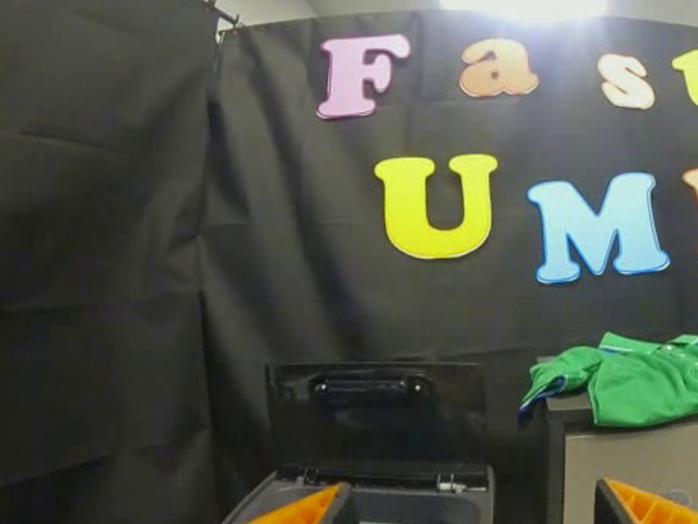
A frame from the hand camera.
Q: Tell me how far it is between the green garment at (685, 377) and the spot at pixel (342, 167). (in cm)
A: 105.0 centimetres
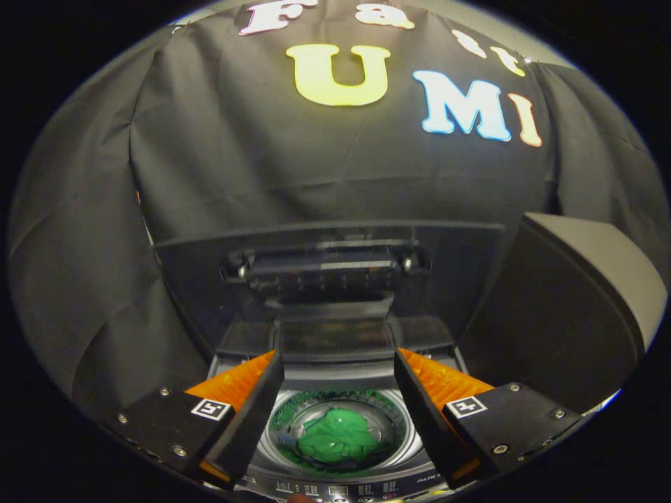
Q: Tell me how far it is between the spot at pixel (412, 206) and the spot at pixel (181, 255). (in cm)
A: 66.9 centimetres
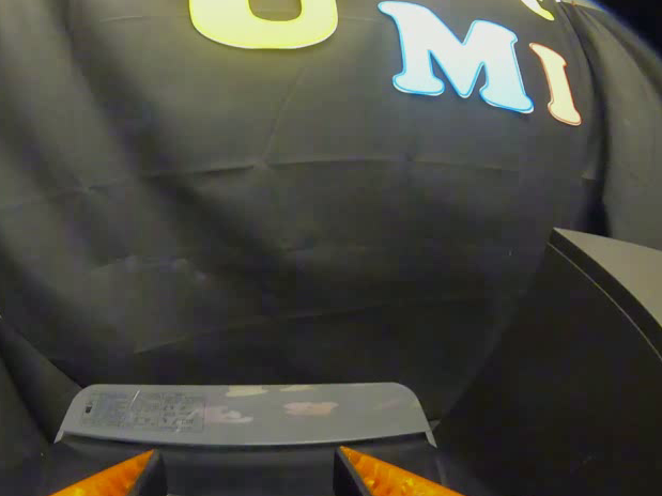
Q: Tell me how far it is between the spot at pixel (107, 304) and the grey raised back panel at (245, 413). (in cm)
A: 43.8 centimetres
